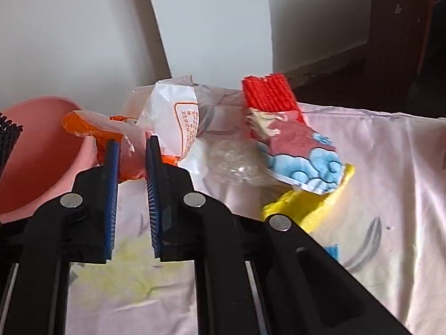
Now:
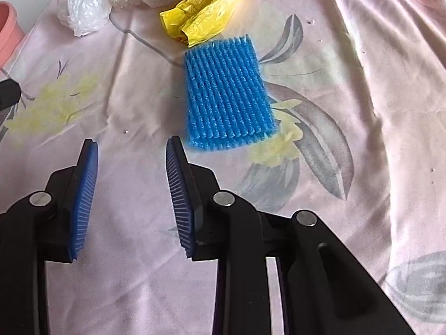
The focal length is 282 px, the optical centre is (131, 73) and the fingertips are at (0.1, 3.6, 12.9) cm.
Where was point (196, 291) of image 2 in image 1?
out of view
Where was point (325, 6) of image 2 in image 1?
[405, 209]
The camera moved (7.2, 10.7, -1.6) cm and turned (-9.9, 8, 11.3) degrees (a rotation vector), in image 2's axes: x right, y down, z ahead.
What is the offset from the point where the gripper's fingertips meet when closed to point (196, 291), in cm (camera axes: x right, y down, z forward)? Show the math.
Same point in image 1: out of view, so can't triangulate
Depth ~ 11.1 cm
Right of the camera ~ 3.4 cm
Down from the camera ~ 11.2 cm
Offset = (right, down, depth) - fingertips = (3.4, 11.2, 11.1) - (0.1, 3.6, 12.9) = (3.3, 7.6, -1.8) cm
Would the fingertips close on that exact spot? no
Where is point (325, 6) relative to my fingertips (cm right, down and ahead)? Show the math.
Same point in image 1: (405, 209)
Lens distortion: too large to triangulate
Depth ~ 20.3 cm
Right of the camera ~ 17.4 cm
Down from the camera ~ -6.0 cm
Offset = (right, down, depth) - fingertips = (17.4, -6.0, 20.3) - (0.1, 3.6, 12.9) = (17.3, -9.6, 7.4) cm
Would the fingertips close on that exact spot? no
